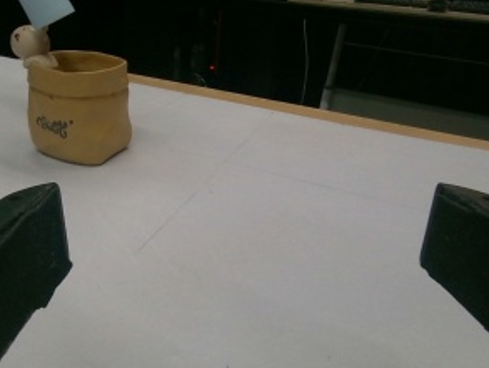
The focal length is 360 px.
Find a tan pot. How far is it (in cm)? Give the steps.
Position in the image: (77, 112)
Endpoints: (29, 107), (127, 107)
Apparent span = 127 - 29 = 98 px
Physical span ≈ 7.7 cm
Distance = focal length · physical span / apparent span = 360 · 7.7 / 98 = 28.3 cm
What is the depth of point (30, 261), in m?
0.074
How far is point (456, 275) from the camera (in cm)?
7.8
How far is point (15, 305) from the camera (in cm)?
7.0
